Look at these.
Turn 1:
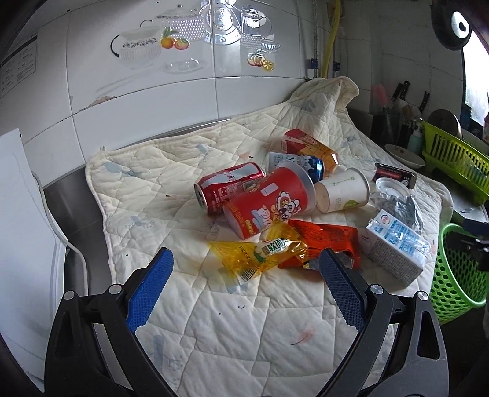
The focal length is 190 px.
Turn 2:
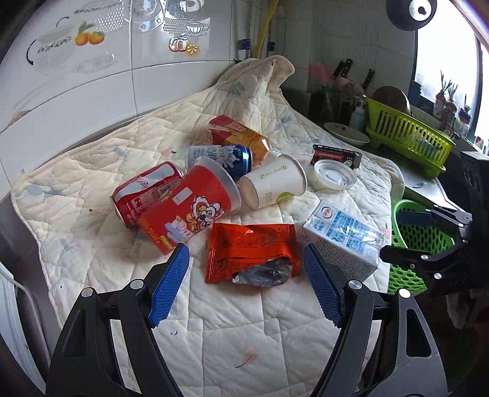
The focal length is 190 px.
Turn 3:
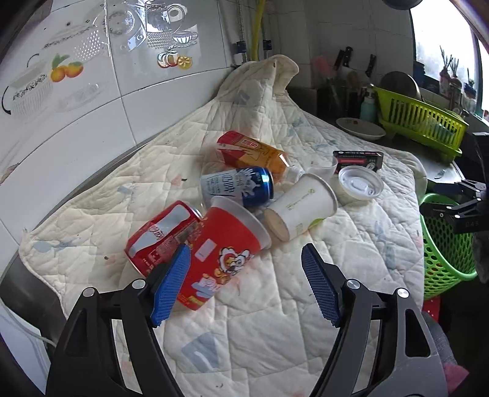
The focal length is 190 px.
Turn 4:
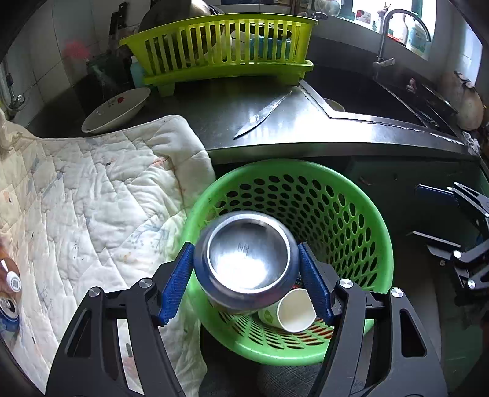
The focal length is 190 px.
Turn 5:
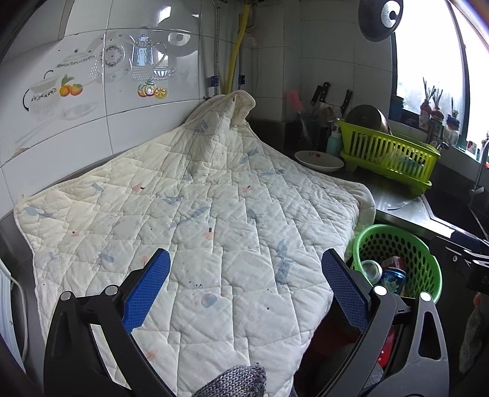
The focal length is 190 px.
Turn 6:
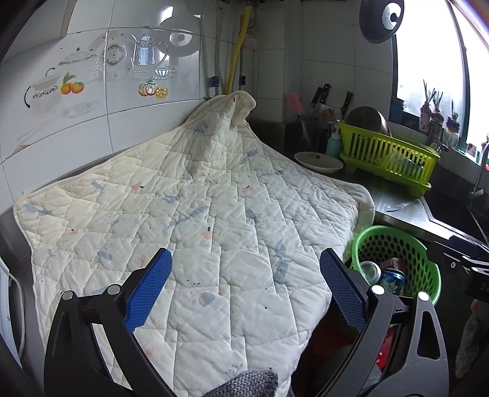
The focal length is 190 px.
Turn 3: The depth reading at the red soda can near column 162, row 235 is 21 cm.
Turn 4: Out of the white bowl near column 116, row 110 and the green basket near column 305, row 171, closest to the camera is the green basket.
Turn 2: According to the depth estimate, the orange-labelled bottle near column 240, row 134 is 37 cm from the camera.
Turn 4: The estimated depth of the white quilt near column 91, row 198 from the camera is 19 cm.
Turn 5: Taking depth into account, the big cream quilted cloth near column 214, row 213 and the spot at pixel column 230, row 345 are 26 cm apart.
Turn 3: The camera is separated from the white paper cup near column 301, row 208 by 23 cm.
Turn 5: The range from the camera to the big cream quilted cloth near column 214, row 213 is 38 cm.
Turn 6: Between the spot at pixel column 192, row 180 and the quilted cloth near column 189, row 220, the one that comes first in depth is the quilted cloth near column 189, row 220.
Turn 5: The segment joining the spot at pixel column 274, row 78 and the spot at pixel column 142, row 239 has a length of 78 cm.
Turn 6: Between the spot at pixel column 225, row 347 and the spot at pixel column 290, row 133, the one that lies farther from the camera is the spot at pixel column 290, row 133.
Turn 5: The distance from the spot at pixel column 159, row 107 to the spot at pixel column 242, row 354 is 59 cm.
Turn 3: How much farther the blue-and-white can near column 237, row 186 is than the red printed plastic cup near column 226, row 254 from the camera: 10 cm.
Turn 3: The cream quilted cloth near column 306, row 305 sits 18 cm from the camera.
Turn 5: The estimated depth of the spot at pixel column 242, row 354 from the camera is 15 cm.
